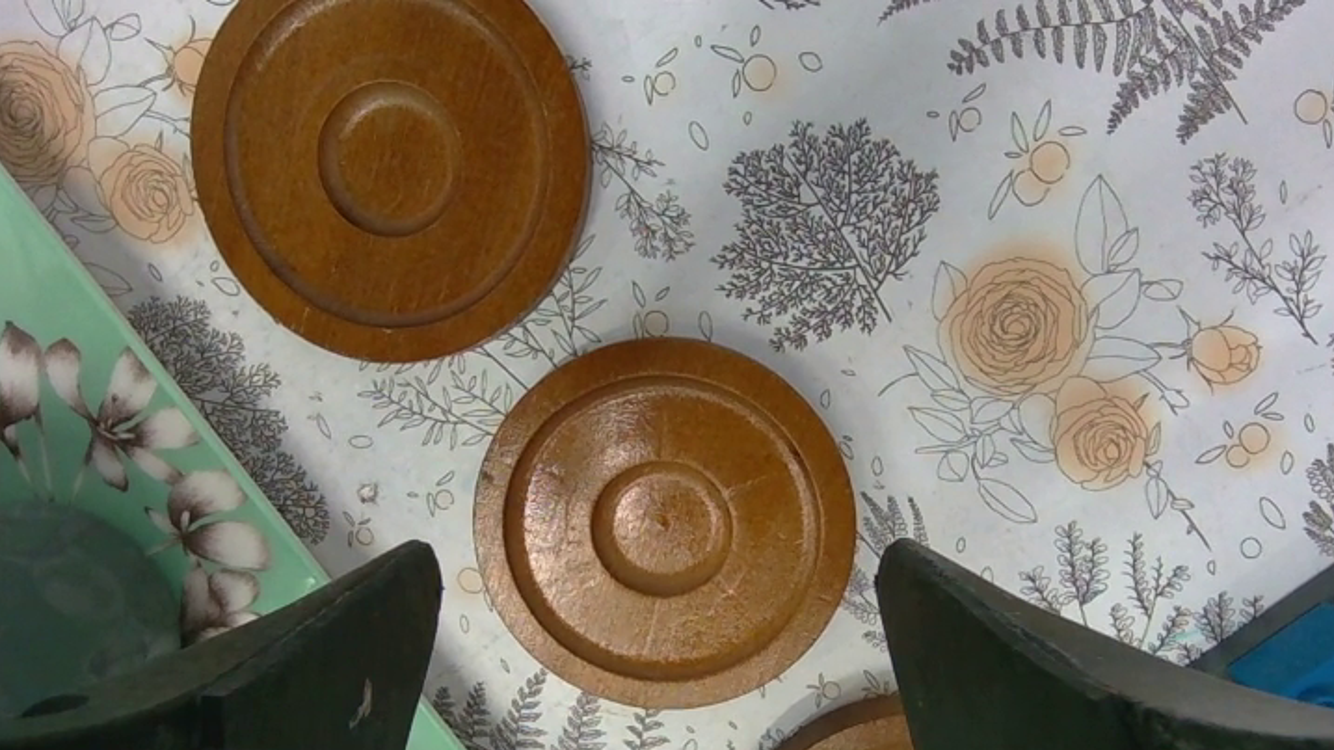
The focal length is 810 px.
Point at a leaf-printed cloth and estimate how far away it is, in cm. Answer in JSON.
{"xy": [1052, 222], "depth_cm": 21.7}
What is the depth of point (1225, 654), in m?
0.232
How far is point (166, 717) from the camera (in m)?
0.069
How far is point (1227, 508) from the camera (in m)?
0.229
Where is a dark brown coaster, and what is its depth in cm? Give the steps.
Location: (668, 525)
Endpoints: (475, 522), (854, 522)
Apparent size = 854 − 475 = 379 px
Physical size ≈ 10.9 cm
Depth = focal length × physical size ÷ apparent size = 810 × 10.9 ÷ 379 = 23.3 cm
